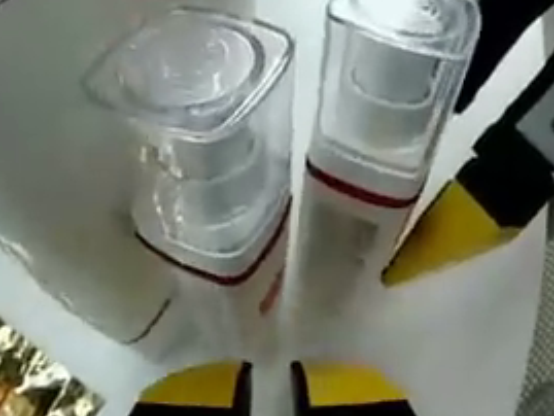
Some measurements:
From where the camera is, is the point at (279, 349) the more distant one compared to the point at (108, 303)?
Yes.

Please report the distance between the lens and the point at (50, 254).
Around 3.0 inches.

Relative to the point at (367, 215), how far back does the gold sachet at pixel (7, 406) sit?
Around 1.3 inches.

